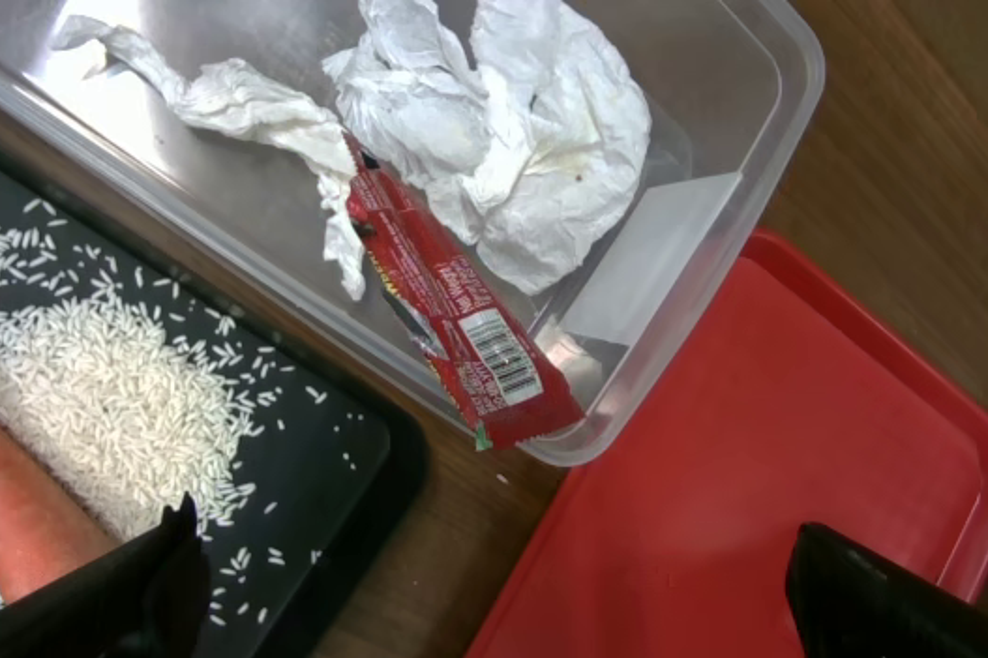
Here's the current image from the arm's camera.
Measured sideways from the fingers, the position of the red snack wrapper at x=503, y=383 is 0.2 centimeters to the right.
Horizontally, the carrot at x=36, y=535 is offset from the gripper to the left.
The black tray at x=336, y=465 lies roughly 19.7 centimeters from the fingertips.
Looking down the gripper's axis, the fingertips are behind the red snack wrapper at x=503, y=383 by 9.5 centimeters.
Looking down the gripper's axis, the fingertips are behind the carrot at x=36, y=535 by 9.4 centimeters.
